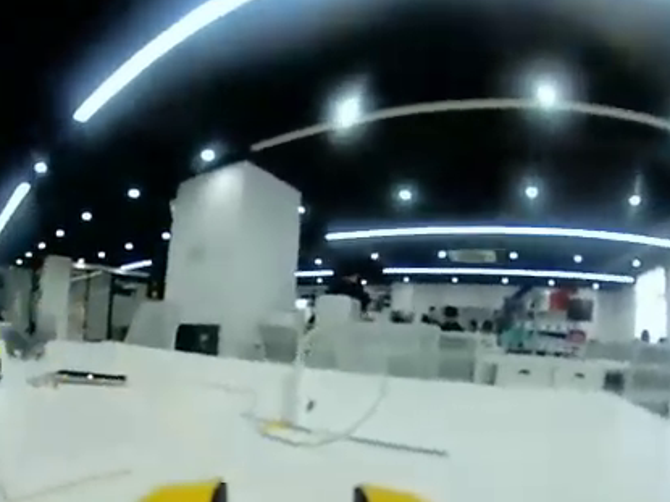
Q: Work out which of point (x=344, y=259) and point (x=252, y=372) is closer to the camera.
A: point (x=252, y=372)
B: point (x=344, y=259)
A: A: point (x=252, y=372)
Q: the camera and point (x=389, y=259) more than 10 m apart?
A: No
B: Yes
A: A: No
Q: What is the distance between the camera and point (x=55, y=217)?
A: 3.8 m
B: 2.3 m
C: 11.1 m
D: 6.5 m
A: A: 3.8 m
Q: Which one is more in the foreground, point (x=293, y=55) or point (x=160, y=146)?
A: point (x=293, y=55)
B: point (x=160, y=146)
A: A: point (x=293, y=55)
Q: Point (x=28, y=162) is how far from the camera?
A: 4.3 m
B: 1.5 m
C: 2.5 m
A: C: 2.5 m
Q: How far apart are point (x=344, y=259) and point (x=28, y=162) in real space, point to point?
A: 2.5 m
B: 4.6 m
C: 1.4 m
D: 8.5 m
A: B: 4.6 m
